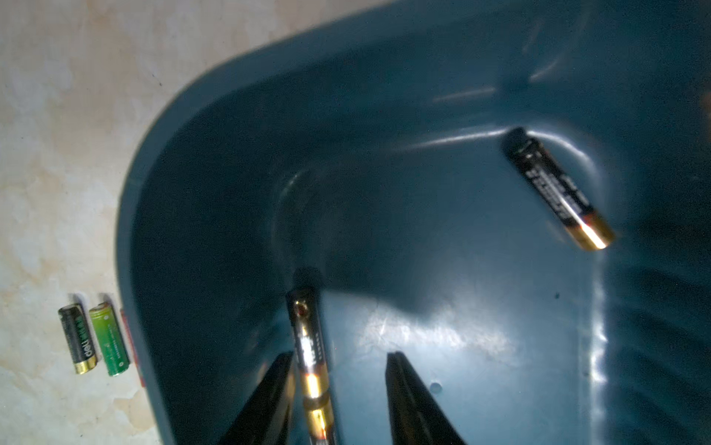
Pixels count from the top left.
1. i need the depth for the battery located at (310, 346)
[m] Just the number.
0.119
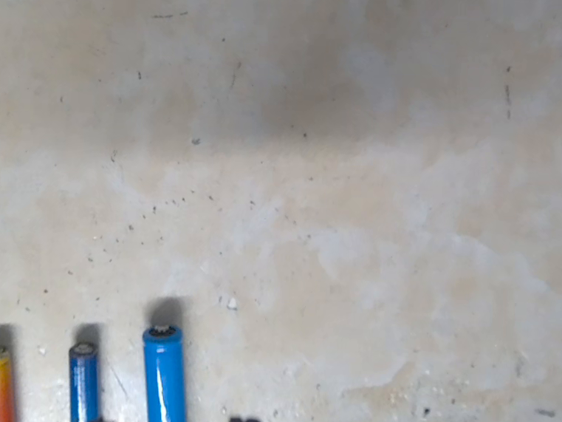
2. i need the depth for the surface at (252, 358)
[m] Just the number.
0.189
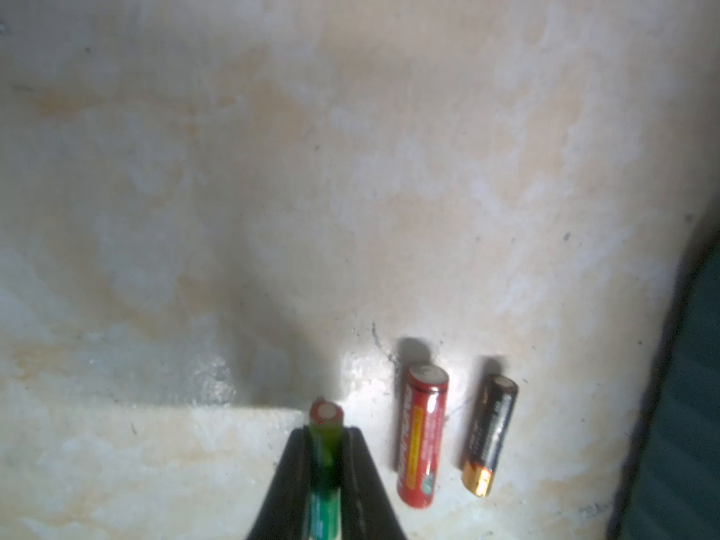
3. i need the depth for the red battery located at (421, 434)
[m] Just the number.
0.102
